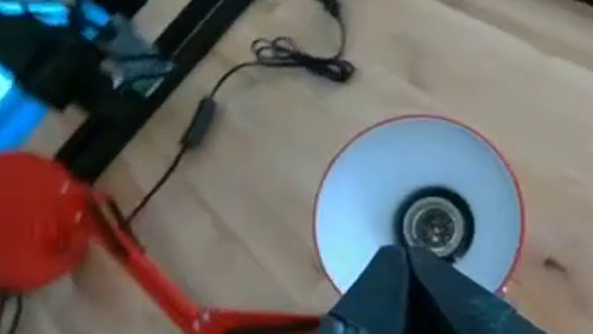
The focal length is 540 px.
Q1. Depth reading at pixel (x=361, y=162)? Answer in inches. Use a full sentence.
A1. In camera coordinates, pixel (x=361, y=162) has a depth of 13.0 in.

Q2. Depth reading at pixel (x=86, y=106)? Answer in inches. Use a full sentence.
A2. In camera coordinates, pixel (x=86, y=106) has a depth of 26.1 in.

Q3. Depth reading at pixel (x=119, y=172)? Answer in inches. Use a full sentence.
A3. In camera coordinates, pixel (x=119, y=172) has a depth of 26.7 in.

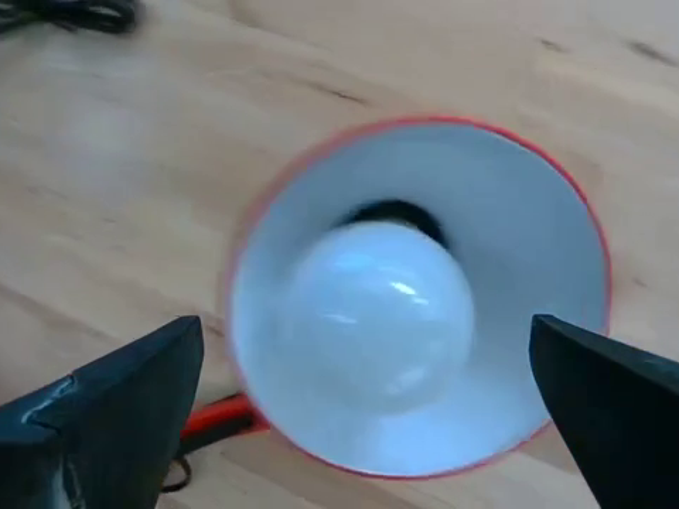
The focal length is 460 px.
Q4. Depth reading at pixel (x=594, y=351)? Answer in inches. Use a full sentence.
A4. In camera coordinates, pixel (x=594, y=351) has a depth of 3.3 in.

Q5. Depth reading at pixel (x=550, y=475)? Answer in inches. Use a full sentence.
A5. In camera coordinates, pixel (x=550, y=475) has a depth of 10.7 in.

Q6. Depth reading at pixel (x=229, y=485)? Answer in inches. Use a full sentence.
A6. In camera coordinates, pixel (x=229, y=485) has a depth of 11.8 in.

